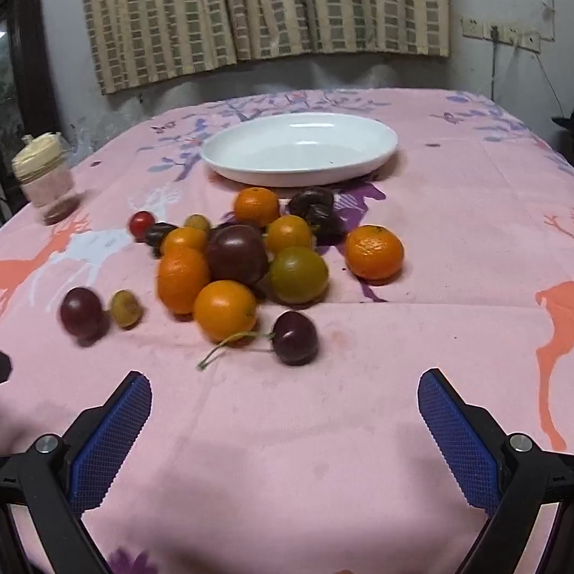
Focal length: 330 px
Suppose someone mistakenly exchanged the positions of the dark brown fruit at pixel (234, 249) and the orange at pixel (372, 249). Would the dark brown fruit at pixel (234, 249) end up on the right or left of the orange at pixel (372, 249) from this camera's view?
Right.
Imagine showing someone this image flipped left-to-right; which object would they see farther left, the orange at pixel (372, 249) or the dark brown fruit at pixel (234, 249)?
The orange.
